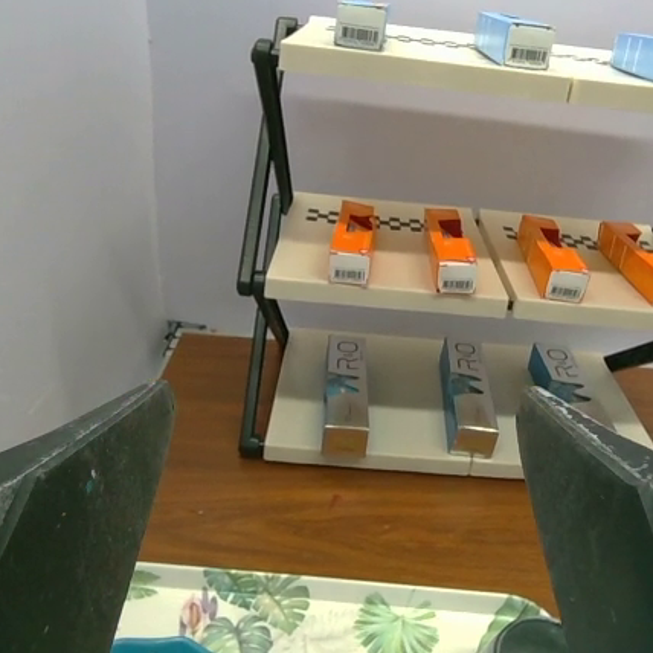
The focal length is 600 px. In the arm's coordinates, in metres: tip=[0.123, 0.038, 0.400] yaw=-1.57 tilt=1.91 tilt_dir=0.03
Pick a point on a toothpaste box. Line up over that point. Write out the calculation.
Toothpaste box: pixel (360, 19)
Spot straight below the gripper: below the image
Gap right in the image ~ -0.005 m
Gap up in the image ~ 0.368 m
Image right, in the arm's axes = (cos(yaw), sin(yaw)) = (cos(-1.57), sin(-1.57)) = (0.001, -1.000)
Image up, in the arm's axes = (-sin(yaw), cos(yaw)) = (1.000, 0.001)
Move = gap right * image right + gap up * image up = -0.005 * (0.001, -1.000) + 0.368 * (1.000, 0.001) = (0.368, 0.005) m
New position = tip + move = (0.123, 0.038) + (0.368, 0.005) = (0.491, 0.043) m
Length of the move = sqrt(0.368**2 + 0.005**2) = 0.368 m
Lined up before the move (within 0.02 m)? 0.368 >= 0.02, so no
